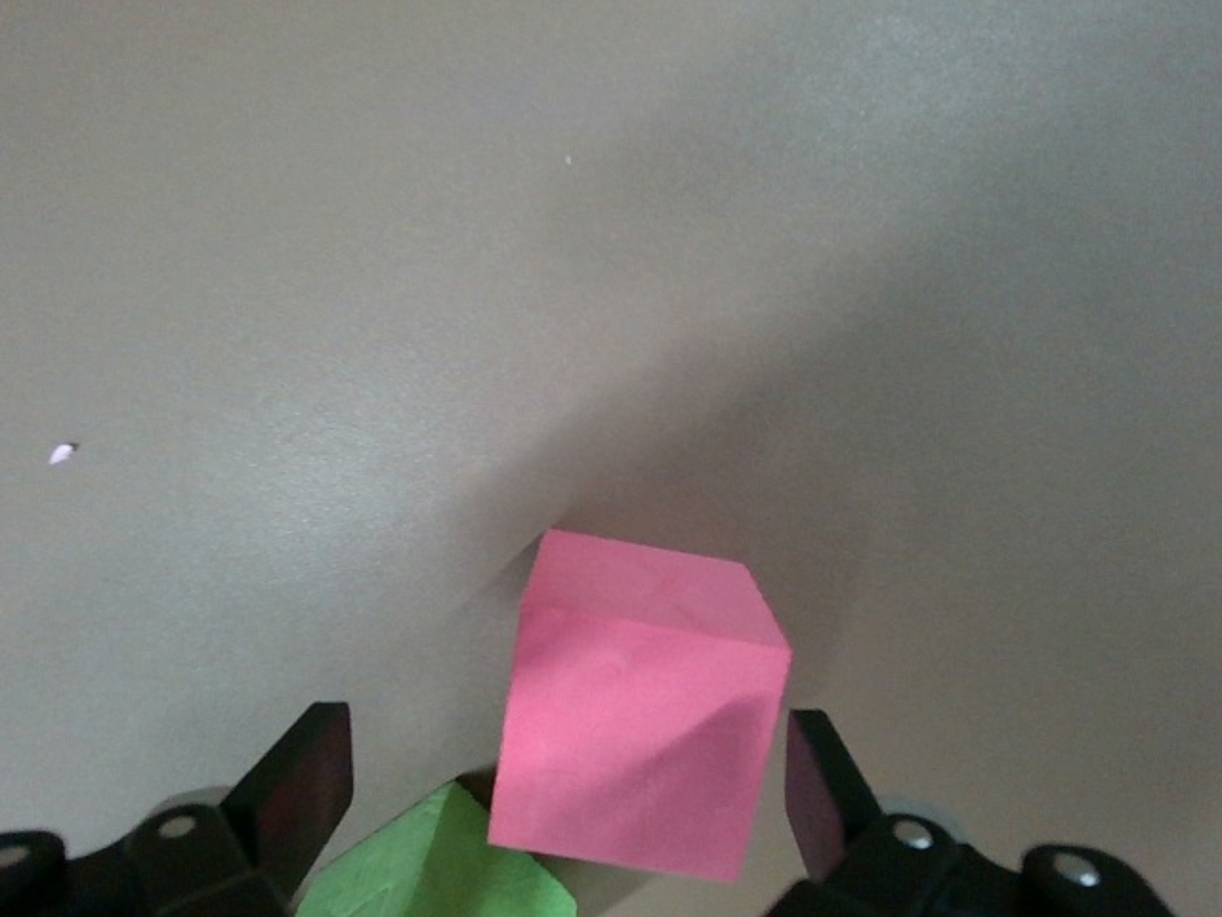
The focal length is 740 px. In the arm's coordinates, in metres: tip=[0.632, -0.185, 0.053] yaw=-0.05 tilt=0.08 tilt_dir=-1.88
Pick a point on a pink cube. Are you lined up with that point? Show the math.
Pink cube: at (638, 713)
Going straight down, the gripper lands at: (571, 744)
Offset right in the picture ≈ 0.015 m
Offset up in the picture ≈ 0.008 m
Picture right, in the arm's axes = (cos(yaw), sin(yaw)) = (cos(-0.05), sin(-0.05)) = (0.999, -0.050)
Picture up, in the arm's axes = (-sin(yaw), cos(yaw)) = (0.050, 0.999)
Move = offset right × picture right + offset up × picture up = 0.015 × (0.999, -0.050) + 0.008 × (0.050, 0.999) = (0.015, 0.007) m
Target = tip + move = (0.632, -0.185) + (0.015, 0.007) = (0.647, -0.178) m
Distance to move = √(0.015² + 0.007²) = 0.017 m
Lined up (within 0.02 m)? 0.017 < 0.02, so yes
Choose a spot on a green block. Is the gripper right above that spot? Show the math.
Green block: at (428, 870)
Going straight down, the gripper lands at: (571, 744)
Offset right in the picture ≈ -0.043 m
Offset up in the picture ≈ -0.050 m
Picture right, in the arm's axes = (cos(yaw), sin(yaw)) = (cos(-0.05), sin(-0.05)) = (0.999, -0.050)
Picture up, in the arm's axes = (-sin(yaw), cos(yaw)) = (0.050, 0.999)
Move = offset right × picture right + offset up × picture up = -0.043 × (0.999, -0.050) + (-0.050) × (0.050, 0.999) = (-0.045, -0.048) m
Target = tip + move = (0.632, -0.185) + (-0.045, -0.048) = (0.587, -0.233) m
Distance to move = √((-0.045)² + (-0.048)²) = 0.066 m
Lined up (within 0.02 m)? 0.066 ≥ 0.02, so no
